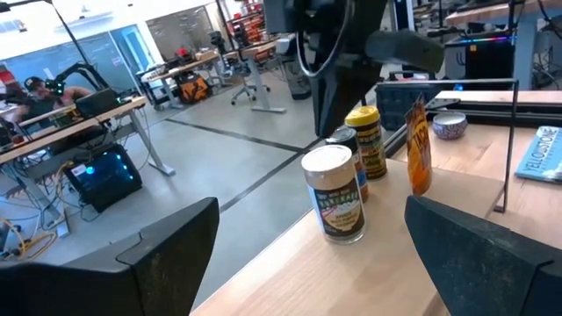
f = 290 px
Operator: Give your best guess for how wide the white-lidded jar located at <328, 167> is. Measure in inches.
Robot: about 2.2 in
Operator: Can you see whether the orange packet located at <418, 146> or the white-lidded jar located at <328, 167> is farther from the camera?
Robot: the orange packet
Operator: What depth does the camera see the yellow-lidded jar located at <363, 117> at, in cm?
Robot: about 40.5 cm
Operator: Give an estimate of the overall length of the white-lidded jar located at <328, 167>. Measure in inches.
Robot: about 4.9 in
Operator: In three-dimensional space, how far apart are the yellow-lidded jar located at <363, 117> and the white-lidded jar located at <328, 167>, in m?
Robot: about 0.136 m
